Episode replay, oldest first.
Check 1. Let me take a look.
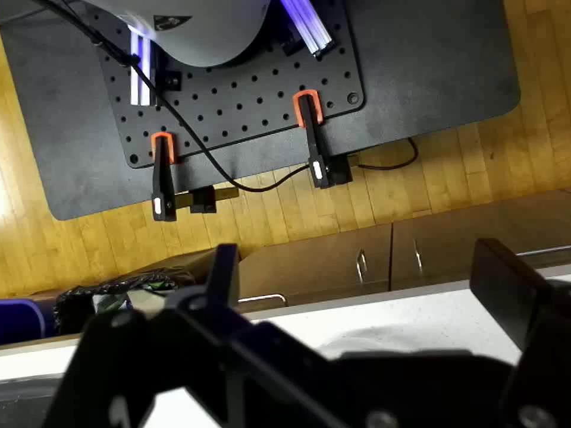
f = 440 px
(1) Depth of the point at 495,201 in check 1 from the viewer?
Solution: roughly 1256 millimetres
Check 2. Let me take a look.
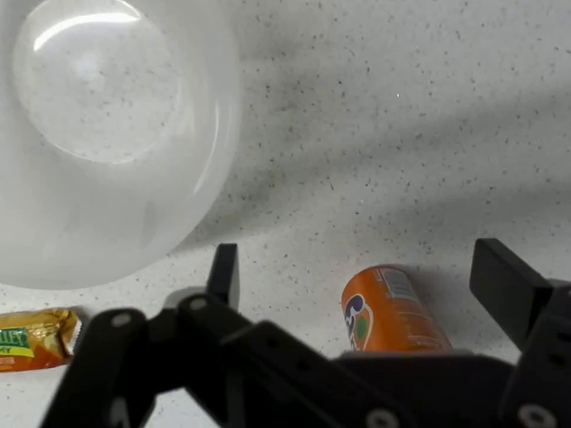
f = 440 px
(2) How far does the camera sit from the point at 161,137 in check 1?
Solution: roughly 548 millimetres
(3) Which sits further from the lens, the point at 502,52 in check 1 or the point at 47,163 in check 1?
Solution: the point at 47,163 in check 1
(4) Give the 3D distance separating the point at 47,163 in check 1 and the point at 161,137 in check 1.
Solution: roughly 205 millimetres
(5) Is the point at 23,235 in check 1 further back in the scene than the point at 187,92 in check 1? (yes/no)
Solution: yes
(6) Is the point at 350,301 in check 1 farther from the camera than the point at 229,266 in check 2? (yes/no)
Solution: yes
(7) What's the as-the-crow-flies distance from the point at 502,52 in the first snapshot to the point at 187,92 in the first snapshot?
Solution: roughly 360 millimetres
